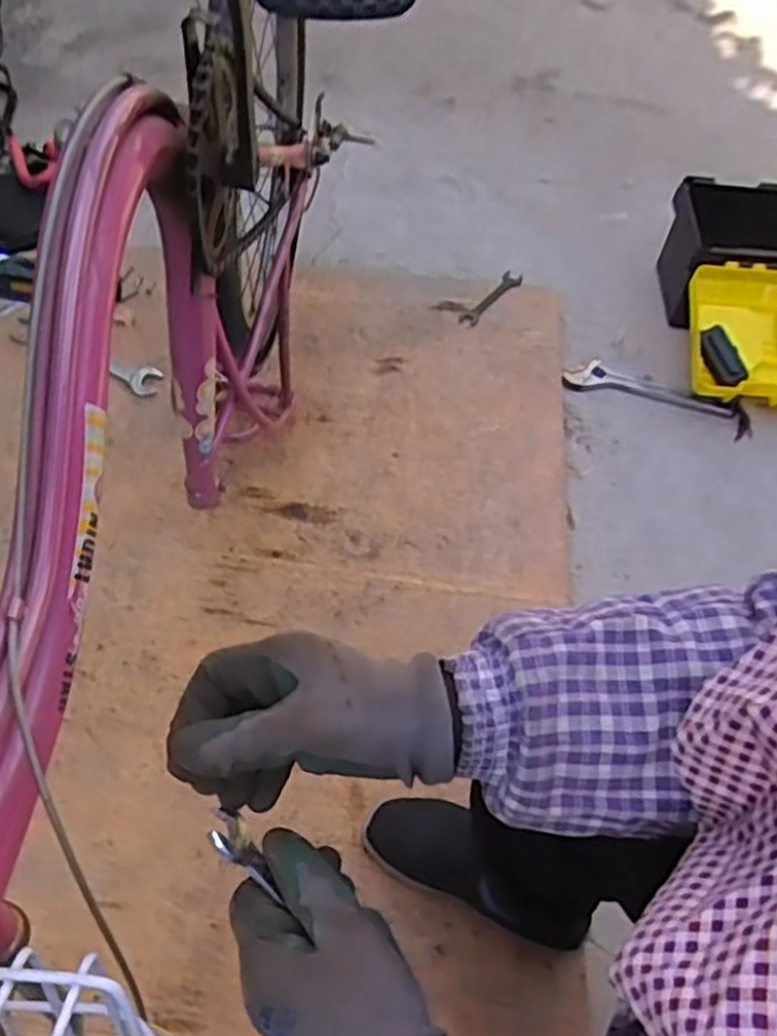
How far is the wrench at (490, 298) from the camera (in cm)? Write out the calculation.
Edge pixels: (461, 323), (519, 273)
Real size across the view ≈ 13.8 cm
Size in the image = √((519 − 461)² + (323 − 273)²) = 77 px
Focal length ≈ 760 px
Distance from the camera = focal length × real size / size in the image = 760 × 13.8 / 77 = 136.2 cm
